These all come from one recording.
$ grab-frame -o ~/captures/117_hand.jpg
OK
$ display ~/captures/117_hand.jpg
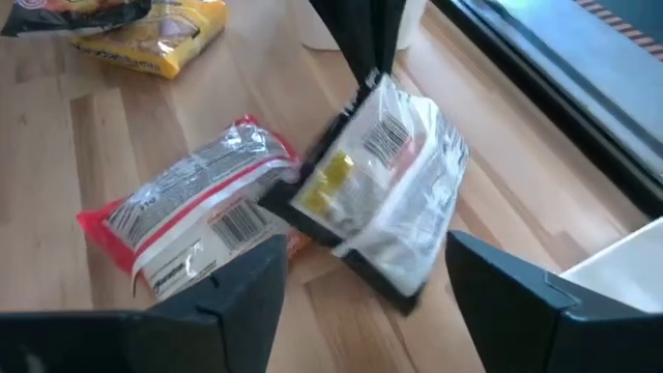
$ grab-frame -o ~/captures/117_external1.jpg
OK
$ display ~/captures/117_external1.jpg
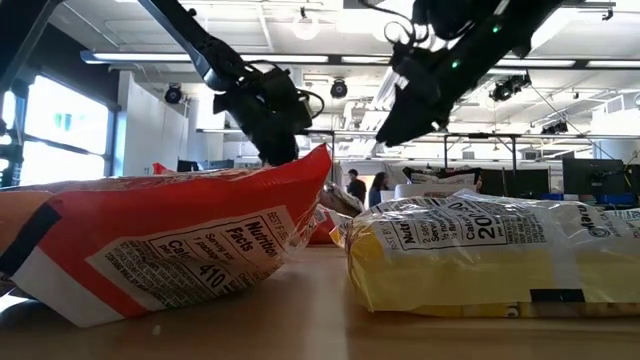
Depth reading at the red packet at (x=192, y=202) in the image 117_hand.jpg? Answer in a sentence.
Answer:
The red packet at (x=192, y=202) in the image 117_hand.jpg sits 22.0cm from the camera.
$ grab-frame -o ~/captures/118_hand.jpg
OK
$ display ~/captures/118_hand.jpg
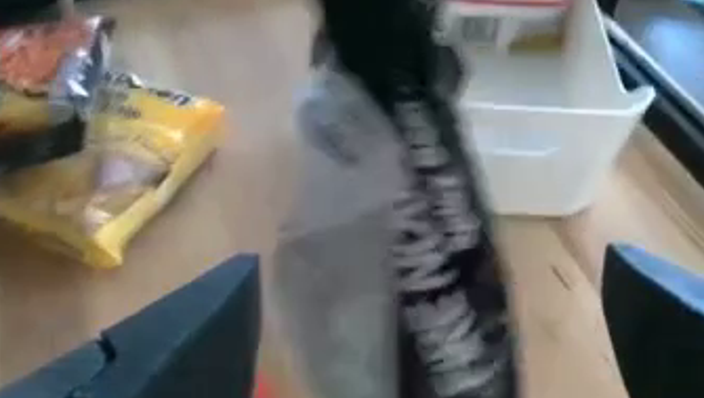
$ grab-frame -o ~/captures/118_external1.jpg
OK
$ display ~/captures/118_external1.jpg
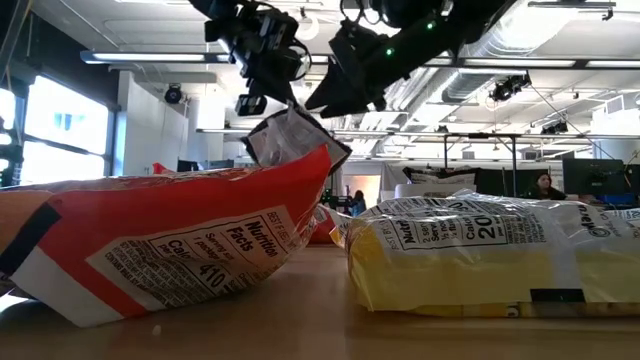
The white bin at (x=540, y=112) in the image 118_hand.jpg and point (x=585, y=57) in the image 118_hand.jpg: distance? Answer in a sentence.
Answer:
The distance from the white bin at (x=540, y=112) in the image 118_hand.jpg to point (x=585, y=57) in the image 118_hand.jpg is 11.6cm.
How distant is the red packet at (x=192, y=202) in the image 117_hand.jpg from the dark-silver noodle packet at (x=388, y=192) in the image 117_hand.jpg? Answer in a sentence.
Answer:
A straight line from the dark-silver noodle packet at (x=388, y=192) in the image 117_hand.jpg to the red packet at (x=192, y=202) in the image 117_hand.jpg would be 12.9cm long.
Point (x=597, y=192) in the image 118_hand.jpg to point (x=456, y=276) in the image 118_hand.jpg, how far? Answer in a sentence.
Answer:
Point (x=456, y=276) in the image 118_hand.jpg lies at a distance from point (x=597, y=192) in the image 118_hand.jpg of about 27.6cm.
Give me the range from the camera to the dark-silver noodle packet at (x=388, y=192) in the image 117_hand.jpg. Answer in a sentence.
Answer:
By my estimate, the dark-silver noodle packet at (x=388, y=192) in the image 117_hand.jpg is 21.2cm from the camera.
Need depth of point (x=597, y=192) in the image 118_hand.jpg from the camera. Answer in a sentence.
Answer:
Relative to the camera, point (x=597, y=192) in the image 118_hand.jpg sits at a depth of 36.9cm.
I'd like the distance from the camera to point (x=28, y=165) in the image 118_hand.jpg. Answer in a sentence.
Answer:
The distance between the camera and point (x=28, y=165) in the image 118_hand.jpg comes out to 31.2cm.
